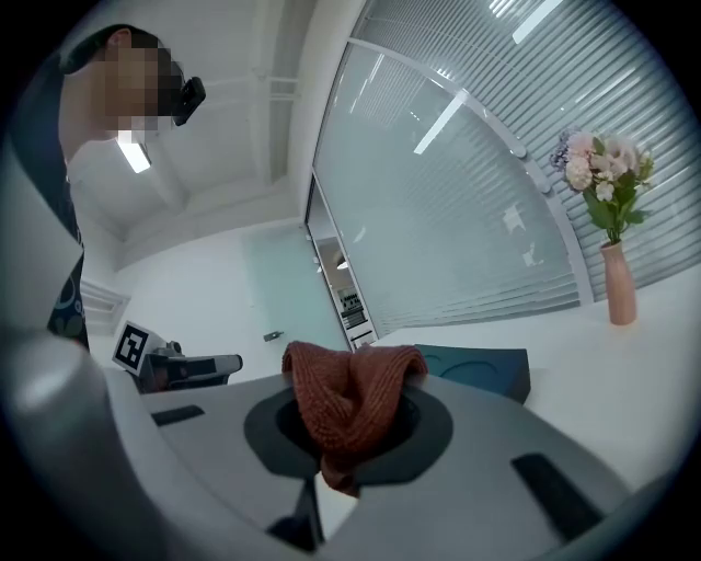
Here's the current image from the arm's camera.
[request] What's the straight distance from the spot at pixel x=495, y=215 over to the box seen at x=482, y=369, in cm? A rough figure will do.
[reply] Best guess: 39 cm.
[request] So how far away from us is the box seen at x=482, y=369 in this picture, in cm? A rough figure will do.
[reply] 17 cm or so.
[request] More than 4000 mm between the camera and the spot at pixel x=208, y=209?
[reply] no
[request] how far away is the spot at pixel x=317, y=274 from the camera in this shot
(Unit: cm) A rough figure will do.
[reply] The depth is 203 cm.
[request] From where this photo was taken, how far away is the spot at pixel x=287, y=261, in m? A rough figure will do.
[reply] 1.95 m.
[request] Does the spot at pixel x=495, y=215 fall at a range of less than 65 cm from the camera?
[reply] yes
